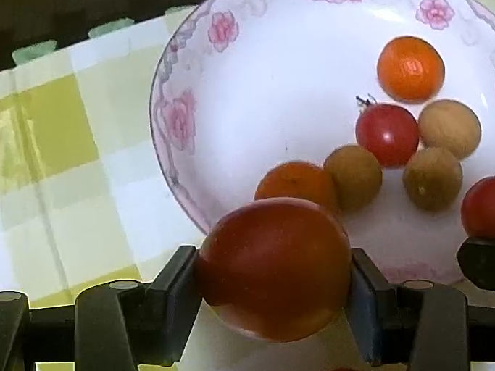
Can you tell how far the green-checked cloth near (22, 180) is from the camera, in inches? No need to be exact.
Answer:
9 inches.
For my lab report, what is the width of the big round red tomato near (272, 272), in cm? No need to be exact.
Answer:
4 centimetres.
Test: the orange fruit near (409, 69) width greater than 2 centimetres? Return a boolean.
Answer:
True
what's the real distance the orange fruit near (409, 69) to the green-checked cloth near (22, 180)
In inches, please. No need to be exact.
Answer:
8 inches.
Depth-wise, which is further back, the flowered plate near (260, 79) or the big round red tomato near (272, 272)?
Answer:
The flowered plate.
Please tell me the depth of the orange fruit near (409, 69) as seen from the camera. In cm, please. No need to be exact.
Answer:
25 centimetres.
